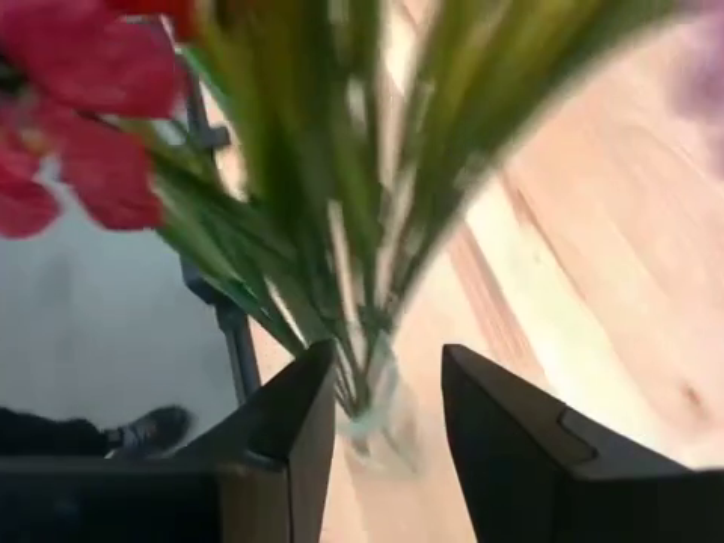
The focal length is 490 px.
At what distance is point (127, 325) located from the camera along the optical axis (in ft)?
4.536

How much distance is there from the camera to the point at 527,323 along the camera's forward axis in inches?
13.19

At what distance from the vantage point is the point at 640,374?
0.307 metres

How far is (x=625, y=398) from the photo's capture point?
302 millimetres

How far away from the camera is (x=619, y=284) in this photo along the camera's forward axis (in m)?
0.336

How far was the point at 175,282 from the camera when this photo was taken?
1413 millimetres

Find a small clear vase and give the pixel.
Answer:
(373, 415)

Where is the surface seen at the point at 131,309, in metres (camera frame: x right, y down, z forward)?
(-0.679, 0.113, 1.403)

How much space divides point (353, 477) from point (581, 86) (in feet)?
1.196

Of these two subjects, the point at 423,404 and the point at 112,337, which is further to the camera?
the point at 112,337

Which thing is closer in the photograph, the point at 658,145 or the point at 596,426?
the point at 596,426

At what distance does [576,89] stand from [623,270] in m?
0.173

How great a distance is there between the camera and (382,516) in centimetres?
29.8

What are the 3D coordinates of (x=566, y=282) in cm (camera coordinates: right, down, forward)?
(14.2, 0.8, 34.3)

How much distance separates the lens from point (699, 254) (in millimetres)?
335

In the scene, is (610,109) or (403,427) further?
(610,109)

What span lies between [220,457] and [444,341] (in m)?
0.295

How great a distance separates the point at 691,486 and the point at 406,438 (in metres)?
0.290
